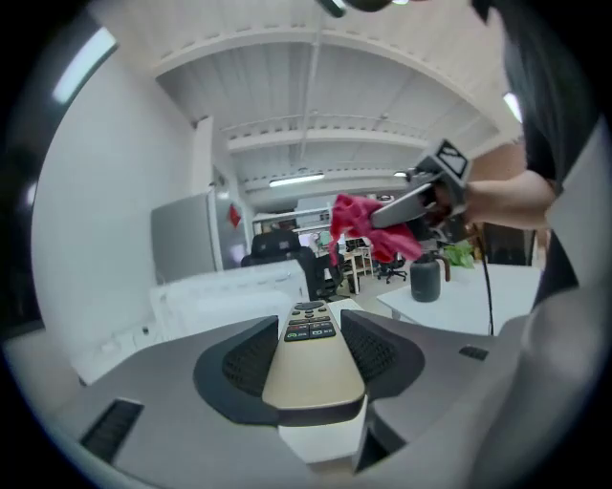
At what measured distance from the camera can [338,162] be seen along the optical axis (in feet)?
10.539

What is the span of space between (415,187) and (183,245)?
1.064 m

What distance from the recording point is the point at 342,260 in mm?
2268

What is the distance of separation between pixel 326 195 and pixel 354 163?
117.5 cm

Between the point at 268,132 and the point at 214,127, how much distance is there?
82.1 cm

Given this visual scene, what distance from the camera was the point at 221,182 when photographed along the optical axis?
153.1 centimetres

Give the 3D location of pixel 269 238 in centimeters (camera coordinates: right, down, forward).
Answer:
(-27.5, -2.5, 100.4)

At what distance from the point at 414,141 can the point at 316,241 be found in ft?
9.801

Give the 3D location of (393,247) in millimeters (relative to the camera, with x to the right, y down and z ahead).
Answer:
(114, 8, 175)

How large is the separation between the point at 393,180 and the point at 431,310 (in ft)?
16.108

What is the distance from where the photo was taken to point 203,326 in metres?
0.278

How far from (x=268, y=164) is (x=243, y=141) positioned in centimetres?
95.2

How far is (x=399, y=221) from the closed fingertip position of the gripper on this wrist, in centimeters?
14.9

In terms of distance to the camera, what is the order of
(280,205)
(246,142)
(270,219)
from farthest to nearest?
1. (280,205)
2. (270,219)
3. (246,142)

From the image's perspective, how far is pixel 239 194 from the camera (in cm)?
287.7

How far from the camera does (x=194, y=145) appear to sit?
1.216 m

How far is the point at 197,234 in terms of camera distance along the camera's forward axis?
72.6cm

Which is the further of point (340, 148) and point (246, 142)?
point (340, 148)

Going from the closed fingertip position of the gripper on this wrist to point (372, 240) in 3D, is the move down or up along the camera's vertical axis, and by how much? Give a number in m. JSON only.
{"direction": "up", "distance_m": 0.056}

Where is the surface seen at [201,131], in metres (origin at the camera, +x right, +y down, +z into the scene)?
(-1.274, -1.327, 1.232)

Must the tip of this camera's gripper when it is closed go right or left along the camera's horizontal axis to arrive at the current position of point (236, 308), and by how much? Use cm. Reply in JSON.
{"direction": "left", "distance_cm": 17.0}

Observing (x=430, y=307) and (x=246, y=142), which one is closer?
(x=430, y=307)

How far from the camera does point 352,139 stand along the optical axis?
2.126 metres

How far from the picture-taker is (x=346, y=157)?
9.763ft

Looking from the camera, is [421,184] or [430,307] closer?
[421,184]

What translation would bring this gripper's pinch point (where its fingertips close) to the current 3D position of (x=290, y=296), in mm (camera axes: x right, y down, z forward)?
(-49, 76, 215)

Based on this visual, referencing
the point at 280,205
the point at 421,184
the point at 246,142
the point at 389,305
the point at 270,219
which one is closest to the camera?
the point at 421,184
